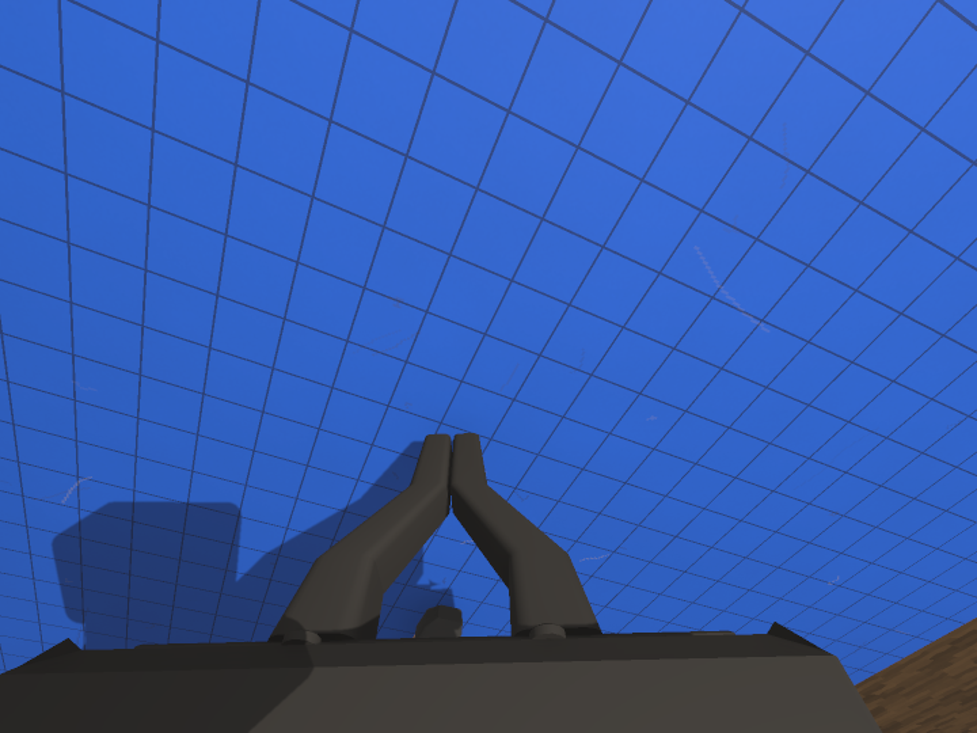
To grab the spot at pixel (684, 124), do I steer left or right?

right

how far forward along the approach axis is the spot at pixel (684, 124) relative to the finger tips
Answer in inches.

0.3 in

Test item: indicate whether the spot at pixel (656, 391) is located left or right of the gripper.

right

